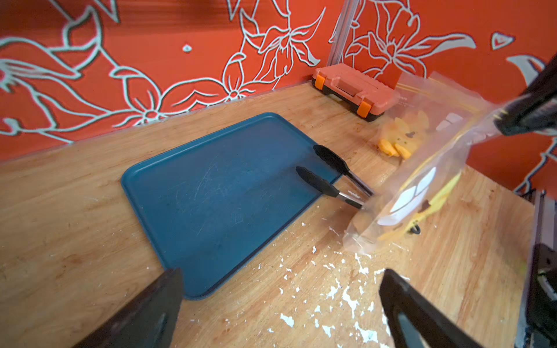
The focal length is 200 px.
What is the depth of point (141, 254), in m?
0.282
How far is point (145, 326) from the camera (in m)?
0.071
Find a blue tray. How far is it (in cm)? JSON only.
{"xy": [215, 196], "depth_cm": 35.8}
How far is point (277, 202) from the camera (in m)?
0.370
